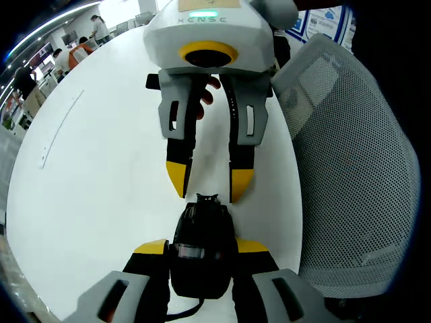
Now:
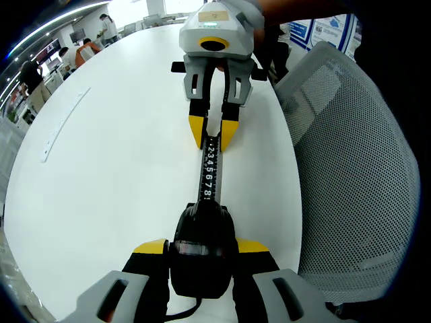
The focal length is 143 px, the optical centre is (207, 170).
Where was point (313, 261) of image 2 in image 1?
[314, 256]
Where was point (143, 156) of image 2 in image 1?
[138, 157]
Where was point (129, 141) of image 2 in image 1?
[124, 142]
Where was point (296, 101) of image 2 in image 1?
[293, 94]
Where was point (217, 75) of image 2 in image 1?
hidden
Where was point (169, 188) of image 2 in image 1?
[166, 188]
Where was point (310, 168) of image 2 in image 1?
[310, 162]
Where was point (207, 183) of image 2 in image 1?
moved
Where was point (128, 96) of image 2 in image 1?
[122, 96]
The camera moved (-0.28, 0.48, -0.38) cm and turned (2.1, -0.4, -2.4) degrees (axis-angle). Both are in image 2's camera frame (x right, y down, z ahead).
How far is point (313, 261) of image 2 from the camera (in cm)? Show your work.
In image 1: (314, 256)
Lens distortion: too large to triangulate
Depth by eye ≈ 13.5 cm
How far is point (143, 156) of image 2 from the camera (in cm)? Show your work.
In image 1: (138, 157)
Lens distortion: too large to triangulate
Depth by eye ≈ 20.3 cm
